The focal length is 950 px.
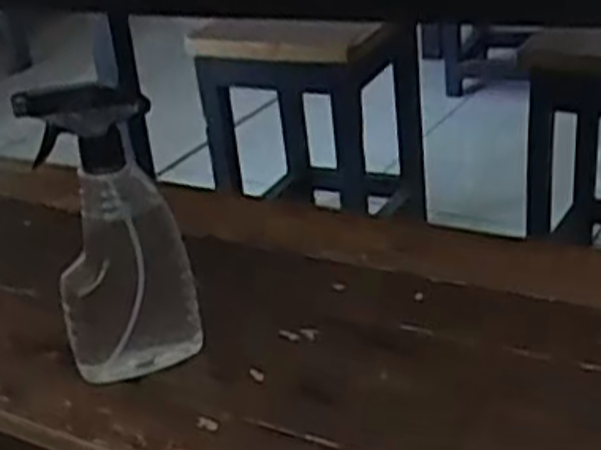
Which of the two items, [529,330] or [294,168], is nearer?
[529,330]

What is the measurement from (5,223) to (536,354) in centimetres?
58.7

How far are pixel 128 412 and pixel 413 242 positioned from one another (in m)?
0.31

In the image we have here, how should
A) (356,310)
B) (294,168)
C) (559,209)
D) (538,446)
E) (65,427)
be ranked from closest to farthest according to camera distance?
(538,446) < (65,427) < (356,310) < (559,209) < (294,168)

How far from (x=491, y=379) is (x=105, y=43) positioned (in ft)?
3.95

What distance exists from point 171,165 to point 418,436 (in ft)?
4.79

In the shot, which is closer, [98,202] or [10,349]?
[98,202]

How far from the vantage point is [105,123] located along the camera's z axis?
650 mm

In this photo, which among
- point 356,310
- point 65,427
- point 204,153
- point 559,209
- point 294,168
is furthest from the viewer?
point 294,168

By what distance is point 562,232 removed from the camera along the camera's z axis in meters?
1.61

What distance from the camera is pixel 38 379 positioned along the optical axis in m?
0.72

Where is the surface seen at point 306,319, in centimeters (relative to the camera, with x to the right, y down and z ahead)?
(0.4, 7.5, 74.9)

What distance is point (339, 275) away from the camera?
0.81 meters

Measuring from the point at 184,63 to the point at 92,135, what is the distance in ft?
3.47

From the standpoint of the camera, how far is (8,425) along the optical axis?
67.2 cm

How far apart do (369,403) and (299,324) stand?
120mm

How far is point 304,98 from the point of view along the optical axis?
1.74 m

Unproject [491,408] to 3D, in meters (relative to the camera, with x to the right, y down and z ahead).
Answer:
(0.124, 0.119, 0.618)

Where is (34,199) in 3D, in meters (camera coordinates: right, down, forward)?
(-0.295, -0.028, 1.045)

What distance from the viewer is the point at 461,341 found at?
706mm

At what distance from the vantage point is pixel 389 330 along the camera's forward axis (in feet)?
2.37

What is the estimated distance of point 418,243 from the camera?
837mm

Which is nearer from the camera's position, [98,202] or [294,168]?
[98,202]
